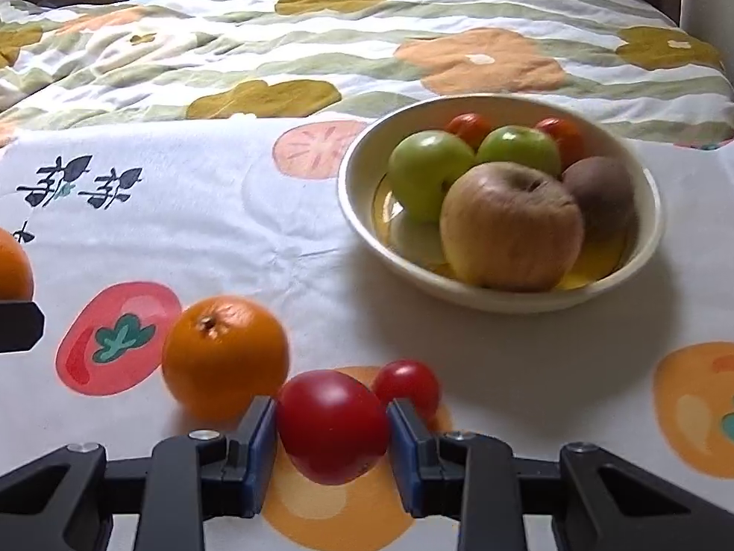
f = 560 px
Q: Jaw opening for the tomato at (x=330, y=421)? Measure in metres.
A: The tomato at (x=330, y=421): about 0.027 m.
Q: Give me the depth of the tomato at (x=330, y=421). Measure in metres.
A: About 0.133 m.
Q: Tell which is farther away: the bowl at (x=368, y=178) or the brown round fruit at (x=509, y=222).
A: The bowl is the more distant one.
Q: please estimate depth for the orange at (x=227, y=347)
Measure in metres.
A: Roughly 0.241 m from the viewpoint.
